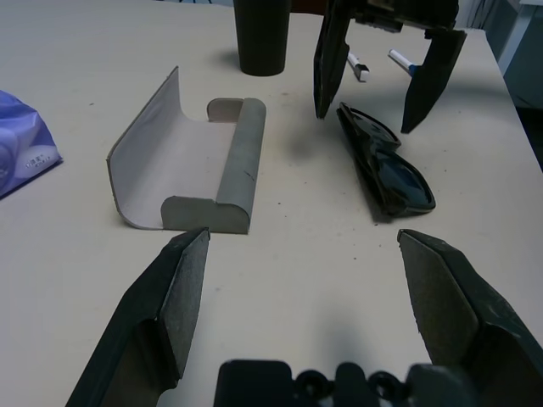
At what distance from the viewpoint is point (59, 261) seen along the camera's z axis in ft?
0.64

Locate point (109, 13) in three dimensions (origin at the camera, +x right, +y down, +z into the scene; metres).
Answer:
(-0.341, -0.400, 0.684)

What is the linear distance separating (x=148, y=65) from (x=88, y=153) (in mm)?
219

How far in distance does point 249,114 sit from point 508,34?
142.0cm

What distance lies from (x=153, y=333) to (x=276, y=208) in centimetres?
16.2

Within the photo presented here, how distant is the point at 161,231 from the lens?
0.21m

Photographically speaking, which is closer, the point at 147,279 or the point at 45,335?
the point at 147,279

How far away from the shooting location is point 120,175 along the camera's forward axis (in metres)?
0.20

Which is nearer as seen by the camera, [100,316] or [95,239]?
[100,316]

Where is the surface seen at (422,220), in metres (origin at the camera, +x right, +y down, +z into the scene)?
(0.100, 0.010, 0.224)

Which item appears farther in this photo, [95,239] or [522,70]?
[522,70]

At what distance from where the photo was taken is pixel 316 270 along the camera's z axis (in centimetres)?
19.2

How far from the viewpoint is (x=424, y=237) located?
0.11 metres

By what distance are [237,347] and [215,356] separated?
0.036ft

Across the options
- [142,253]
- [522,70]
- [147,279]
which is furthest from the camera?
[522,70]

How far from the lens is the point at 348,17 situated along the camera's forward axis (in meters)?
0.21

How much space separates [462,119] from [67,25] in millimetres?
681

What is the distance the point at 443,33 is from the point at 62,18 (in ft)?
2.39

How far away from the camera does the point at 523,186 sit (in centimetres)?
25.1

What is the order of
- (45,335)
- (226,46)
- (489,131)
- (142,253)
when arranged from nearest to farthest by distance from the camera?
1. (45,335)
2. (142,253)
3. (489,131)
4. (226,46)

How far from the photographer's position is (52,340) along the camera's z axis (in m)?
0.16

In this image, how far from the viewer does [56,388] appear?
14.3cm

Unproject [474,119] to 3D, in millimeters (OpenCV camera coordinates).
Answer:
(205, -88, 337)
